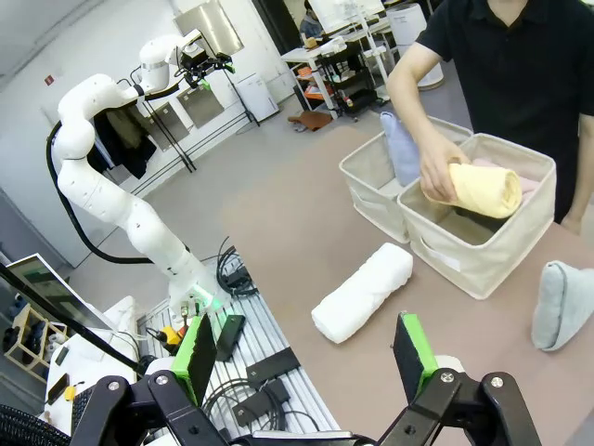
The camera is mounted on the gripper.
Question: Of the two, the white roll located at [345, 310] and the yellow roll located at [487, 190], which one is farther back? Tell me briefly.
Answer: the white roll

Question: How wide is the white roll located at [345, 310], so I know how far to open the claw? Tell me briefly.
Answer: Something like 0.078 m.

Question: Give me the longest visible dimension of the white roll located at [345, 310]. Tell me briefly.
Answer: Around 0.219 m, longest side.

